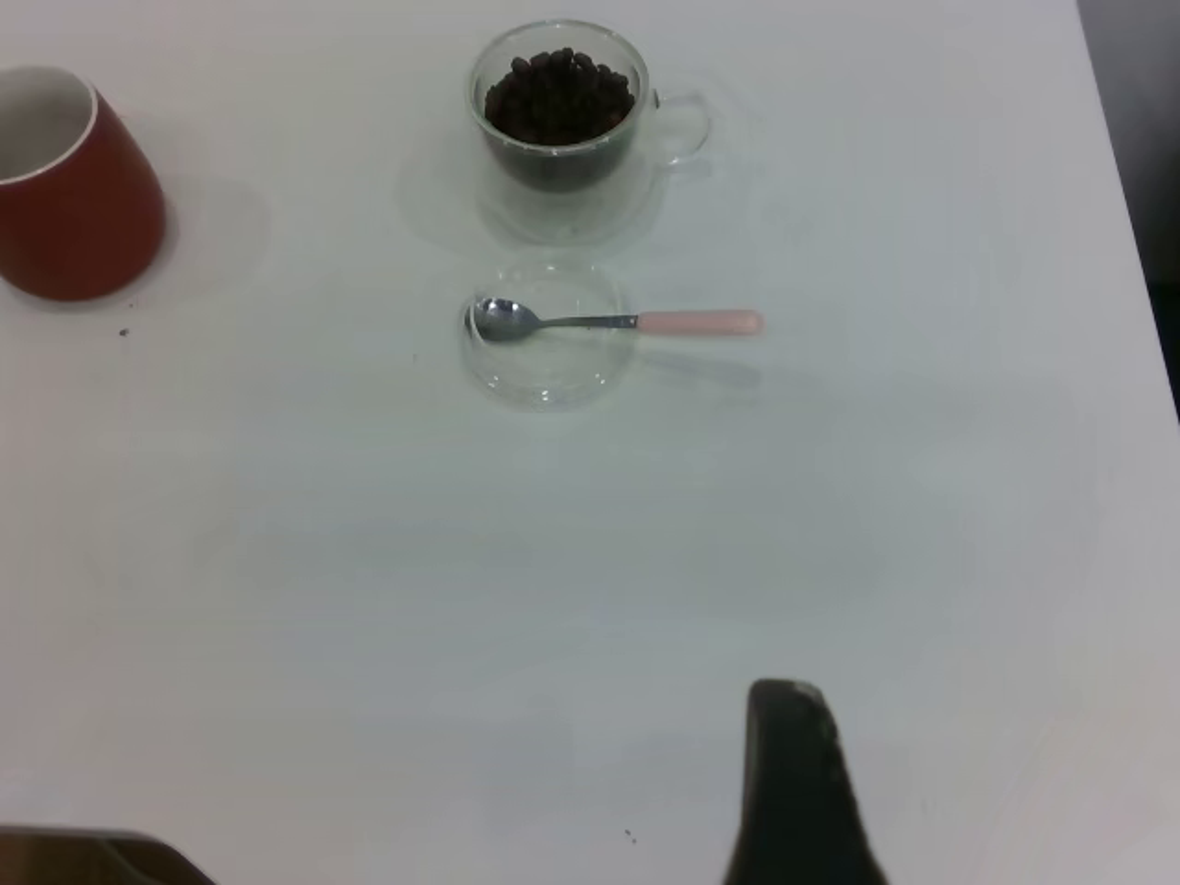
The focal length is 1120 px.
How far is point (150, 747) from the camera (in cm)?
46.1
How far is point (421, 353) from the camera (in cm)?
55.1
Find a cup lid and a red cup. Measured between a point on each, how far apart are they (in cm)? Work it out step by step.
Cup lid: pixel (544, 378), depth ≈ 54.2 cm
Red cup: pixel (65, 194), depth ≈ 50.5 cm
Difference across the image ≈ 22.6 cm
Depth difference = 54.2 − 50.5 = 3.7 cm
Straight-line distance = √(difference across the image² + depth difference²) = √(22.6² + 3.7²) = 22.9 cm
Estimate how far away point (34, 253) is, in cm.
52.6
